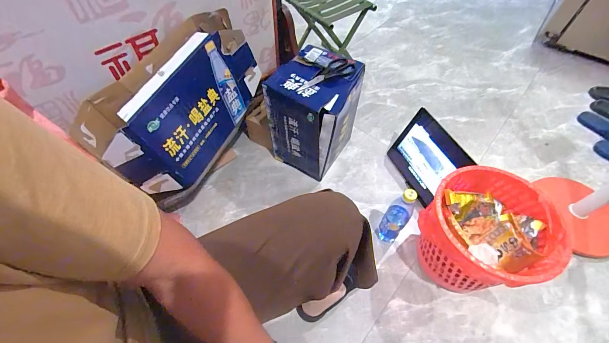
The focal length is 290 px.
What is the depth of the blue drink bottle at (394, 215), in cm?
79.2
